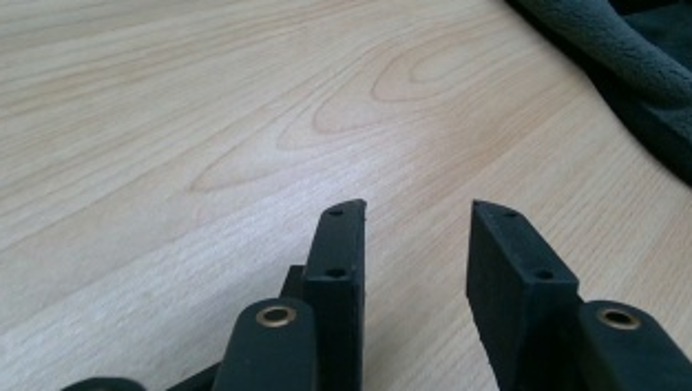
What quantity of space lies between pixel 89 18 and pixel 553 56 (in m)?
0.19

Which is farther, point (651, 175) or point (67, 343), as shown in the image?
point (651, 175)

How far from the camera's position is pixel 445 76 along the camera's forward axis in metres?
0.19

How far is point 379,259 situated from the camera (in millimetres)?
137

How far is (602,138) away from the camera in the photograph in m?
0.20

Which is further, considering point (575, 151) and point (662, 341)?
point (575, 151)

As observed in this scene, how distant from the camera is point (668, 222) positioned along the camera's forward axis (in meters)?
0.18

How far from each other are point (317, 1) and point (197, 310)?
0.14 meters

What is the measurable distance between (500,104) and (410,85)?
39mm

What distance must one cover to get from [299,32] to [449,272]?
11.0 cm

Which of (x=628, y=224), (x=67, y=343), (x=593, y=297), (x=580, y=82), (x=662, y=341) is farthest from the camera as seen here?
(x=580, y=82)

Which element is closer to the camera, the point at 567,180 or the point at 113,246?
the point at 113,246

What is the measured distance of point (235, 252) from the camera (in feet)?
0.42

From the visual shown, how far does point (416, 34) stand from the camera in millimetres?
206

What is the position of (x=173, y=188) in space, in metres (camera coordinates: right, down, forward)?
(-0.048, -0.002, 0.136)

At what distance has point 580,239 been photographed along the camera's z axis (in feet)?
0.52

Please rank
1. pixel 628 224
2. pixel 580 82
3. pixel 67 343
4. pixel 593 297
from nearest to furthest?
pixel 67 343 < pixel 593 297 < pixel 628 224 < pixel 580 82

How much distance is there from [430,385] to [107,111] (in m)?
0.12

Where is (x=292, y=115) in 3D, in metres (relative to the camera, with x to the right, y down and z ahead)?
(-0.017, -0.026, 0.161)

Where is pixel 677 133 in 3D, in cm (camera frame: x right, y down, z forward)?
(14.0, -2.6, 19.5)

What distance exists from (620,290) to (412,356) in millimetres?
78

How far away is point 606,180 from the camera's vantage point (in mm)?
181

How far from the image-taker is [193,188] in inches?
5.40
